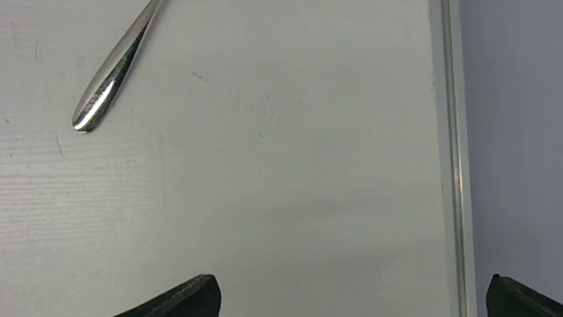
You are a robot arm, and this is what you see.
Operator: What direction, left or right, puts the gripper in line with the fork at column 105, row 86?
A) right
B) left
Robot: B)
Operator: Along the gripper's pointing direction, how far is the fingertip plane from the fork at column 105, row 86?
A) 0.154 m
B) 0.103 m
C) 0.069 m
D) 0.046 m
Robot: A)
